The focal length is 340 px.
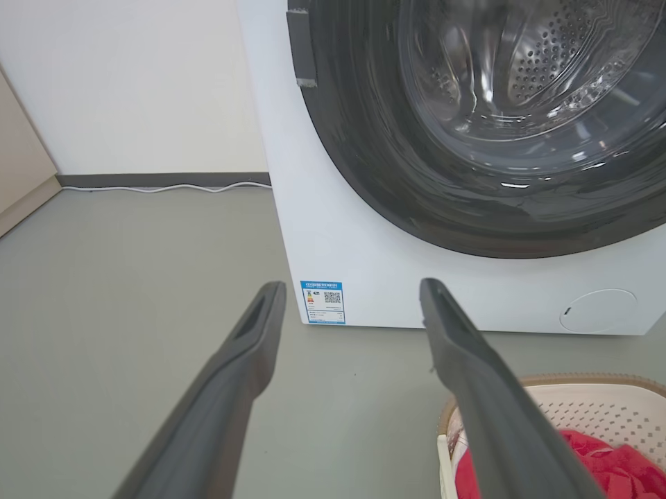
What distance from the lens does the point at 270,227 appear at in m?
0.879

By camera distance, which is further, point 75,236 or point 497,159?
point 75,236

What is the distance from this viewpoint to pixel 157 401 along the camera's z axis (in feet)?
1.664

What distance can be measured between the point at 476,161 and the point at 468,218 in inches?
2.53

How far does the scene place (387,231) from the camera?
0.440 metres

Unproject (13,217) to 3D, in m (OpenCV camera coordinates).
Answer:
(-0.824, -0.082, 0.913)

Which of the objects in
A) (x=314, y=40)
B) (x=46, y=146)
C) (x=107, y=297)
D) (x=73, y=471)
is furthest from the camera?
(x=46, y=146)

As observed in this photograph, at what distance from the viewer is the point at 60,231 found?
2.924ft

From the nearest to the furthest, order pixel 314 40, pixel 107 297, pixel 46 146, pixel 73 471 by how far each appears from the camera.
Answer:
pixel 314 40
pixel 73 471
pixel 107 297
pixel 46 146

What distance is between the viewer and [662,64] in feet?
0.996

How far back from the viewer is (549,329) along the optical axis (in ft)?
1.692

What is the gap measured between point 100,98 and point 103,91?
0.025m

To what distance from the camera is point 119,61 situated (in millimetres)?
858

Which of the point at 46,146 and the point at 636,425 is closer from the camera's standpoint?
the point at 636,425

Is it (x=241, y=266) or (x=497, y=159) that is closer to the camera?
(x=497, y=159)

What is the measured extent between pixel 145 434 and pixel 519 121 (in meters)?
0.621

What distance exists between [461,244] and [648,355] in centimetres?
45.9

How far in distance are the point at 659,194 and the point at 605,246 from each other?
9.2 cm

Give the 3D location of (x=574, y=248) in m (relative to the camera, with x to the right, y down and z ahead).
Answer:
(0.287, -0.002, 0.379)

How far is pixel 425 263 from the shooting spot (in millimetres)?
463

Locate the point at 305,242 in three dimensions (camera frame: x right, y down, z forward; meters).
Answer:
(-0.036, -0.009, 0.476)

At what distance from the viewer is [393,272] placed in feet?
1.590

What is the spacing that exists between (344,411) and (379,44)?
17.90 inches
